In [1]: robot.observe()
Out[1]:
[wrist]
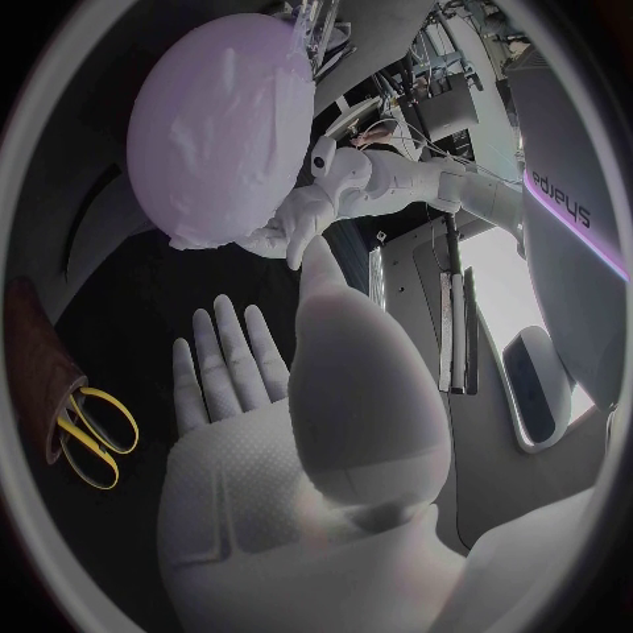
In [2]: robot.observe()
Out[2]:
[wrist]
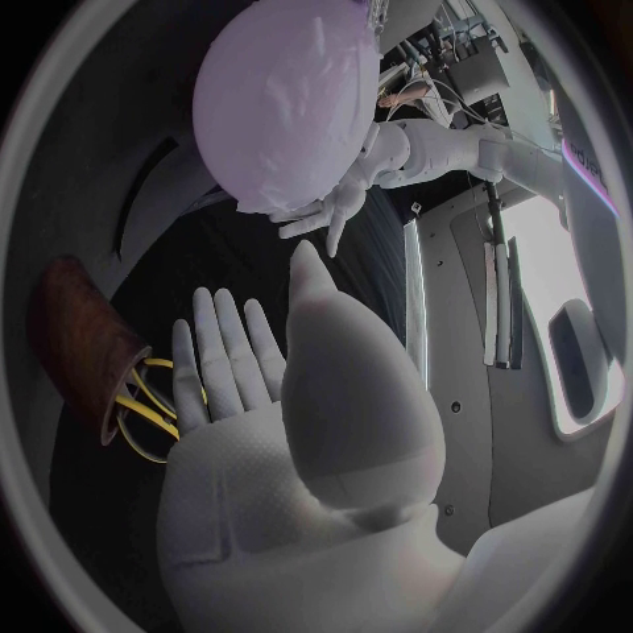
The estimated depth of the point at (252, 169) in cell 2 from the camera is 0.099 m.
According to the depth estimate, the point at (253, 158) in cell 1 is 0.087 m from the camera.
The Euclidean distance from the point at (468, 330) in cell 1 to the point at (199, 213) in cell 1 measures 0.676 m.
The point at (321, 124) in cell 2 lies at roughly 0.080 m from the camera.
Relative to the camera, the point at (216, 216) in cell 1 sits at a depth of 0.105 m.
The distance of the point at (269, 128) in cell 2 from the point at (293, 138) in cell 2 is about 0.014 m.
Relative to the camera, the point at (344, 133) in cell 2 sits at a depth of 0.090 m.
